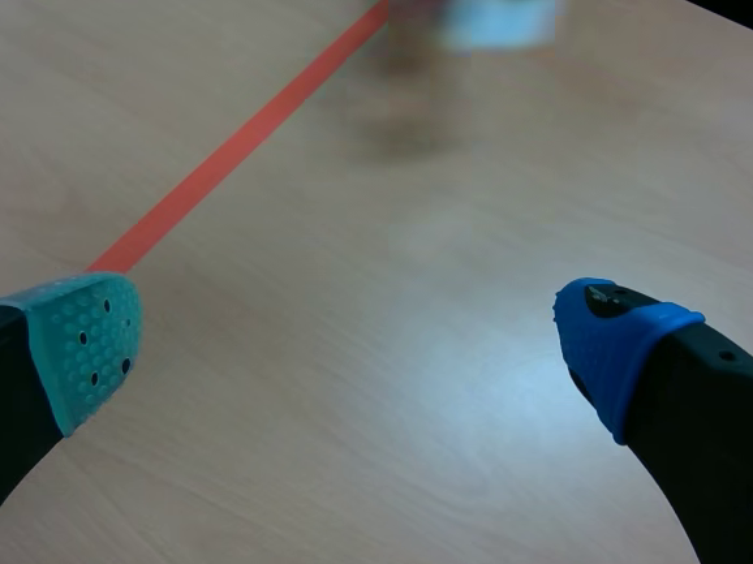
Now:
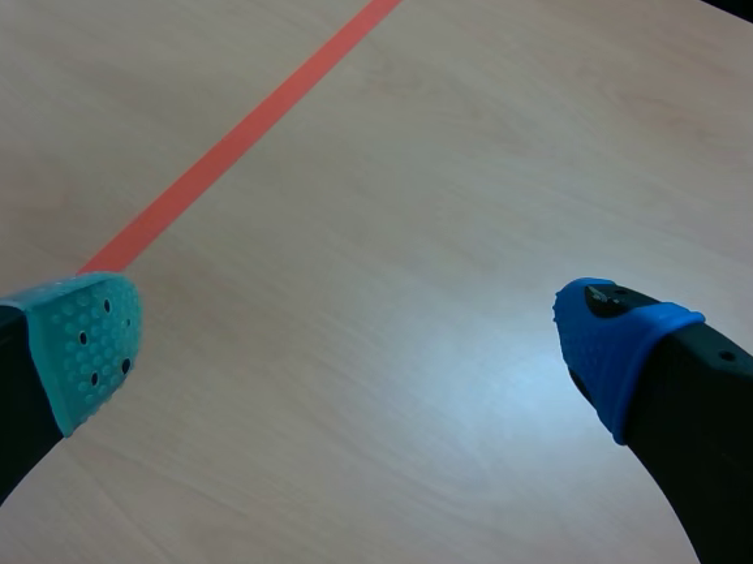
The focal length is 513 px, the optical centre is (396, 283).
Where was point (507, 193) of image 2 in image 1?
[506, 197]
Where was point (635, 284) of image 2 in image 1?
[634, 285]
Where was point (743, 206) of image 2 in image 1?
[741, 210]
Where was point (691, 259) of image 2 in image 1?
[690, 264]
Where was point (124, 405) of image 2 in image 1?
[124, 409]
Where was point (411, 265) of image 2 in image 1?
[410, 269]
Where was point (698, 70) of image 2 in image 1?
[697, 76]
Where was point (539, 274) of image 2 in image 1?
[539, 278]
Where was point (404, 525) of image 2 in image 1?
[403, 529]
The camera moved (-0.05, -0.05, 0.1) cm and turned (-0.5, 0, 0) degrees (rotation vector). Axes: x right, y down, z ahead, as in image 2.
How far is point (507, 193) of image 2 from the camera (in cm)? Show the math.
Match in image 1: (506, 197)
Lens distortion: small
Corrected for the turn = (506, 197) rotated by (0.5, 0, 0) degrees = (506, 192)
Parallax in x = 506 - 507 = -1 px, too small to triangulate
Estimated depth: about 37.0 cm
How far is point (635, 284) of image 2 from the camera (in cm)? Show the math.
Match in image 1: (634, 285)
Lens distortion: small
Corrected for the turn = (634, 285) rotated by (0.5, 0, 0) degrees = (634, 281)
Parallax in y = 281 - 284 = -3 px, too small to triangulate
Estimated depth: about 34.8 cm
